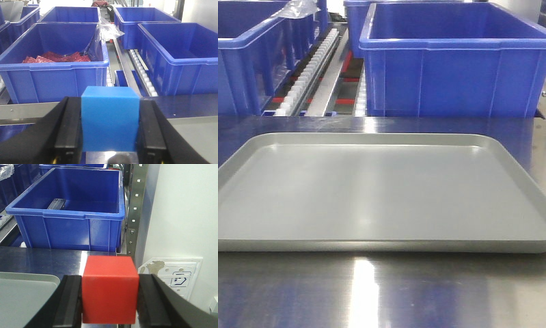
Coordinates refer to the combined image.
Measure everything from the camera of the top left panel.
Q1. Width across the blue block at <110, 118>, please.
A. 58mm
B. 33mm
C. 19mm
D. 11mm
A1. B

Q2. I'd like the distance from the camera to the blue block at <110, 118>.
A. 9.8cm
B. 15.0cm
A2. A

